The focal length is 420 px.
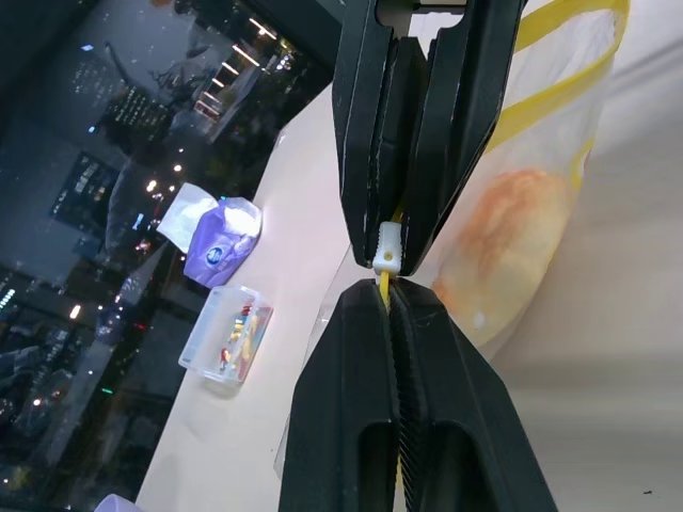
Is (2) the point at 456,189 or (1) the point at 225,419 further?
(1) the point at 225,419

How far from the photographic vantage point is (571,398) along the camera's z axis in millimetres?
173

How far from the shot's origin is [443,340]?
70 millimetres

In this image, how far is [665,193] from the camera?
180 mm

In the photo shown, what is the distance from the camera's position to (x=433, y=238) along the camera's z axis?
97 mm

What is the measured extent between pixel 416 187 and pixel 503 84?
1.06 inches

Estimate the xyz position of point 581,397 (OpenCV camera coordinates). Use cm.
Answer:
(9.8, 5.7, 17.0)

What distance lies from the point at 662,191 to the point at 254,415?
33.8 cm

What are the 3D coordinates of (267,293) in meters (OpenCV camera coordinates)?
(-0.086, 0.042, 0.485)

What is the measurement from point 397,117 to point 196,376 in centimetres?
52.1

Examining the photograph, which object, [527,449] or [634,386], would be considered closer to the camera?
[527,449]

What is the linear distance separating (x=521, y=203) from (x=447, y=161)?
108 millimetres

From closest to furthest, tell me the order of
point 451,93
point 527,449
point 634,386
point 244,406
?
point 527,449, point 451,93, point 634,386, point 244,406

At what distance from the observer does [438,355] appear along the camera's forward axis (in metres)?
0.07

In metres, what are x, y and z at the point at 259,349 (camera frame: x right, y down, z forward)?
(-0.084, 0.095, 0.433)

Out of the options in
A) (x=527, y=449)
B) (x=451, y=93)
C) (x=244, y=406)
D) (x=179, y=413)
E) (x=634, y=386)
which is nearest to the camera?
(x=527, y=449)

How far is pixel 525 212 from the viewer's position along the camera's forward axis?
180 millimetres

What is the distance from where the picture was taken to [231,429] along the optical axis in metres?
0.40

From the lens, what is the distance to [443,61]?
8.5 centimetres

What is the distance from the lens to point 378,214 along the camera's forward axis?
0.10m

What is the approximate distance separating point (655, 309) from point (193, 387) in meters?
0.50

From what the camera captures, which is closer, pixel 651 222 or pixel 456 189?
pixel 456 189
